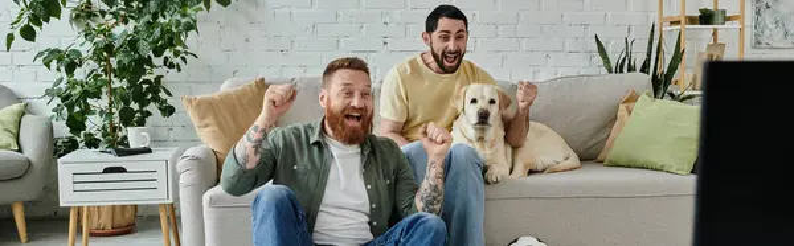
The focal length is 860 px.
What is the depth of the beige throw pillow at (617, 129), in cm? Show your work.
Endpoints: (634, 89), (600, 162)
Physical size: about 31.2 cm
Apparent size = sqrt((634 - 600)^2 + (162 - 89)^2) = 81 px
Depth = focal length * physical size / apparent size = 860 * 31.2 / 81 = 331.3 cm
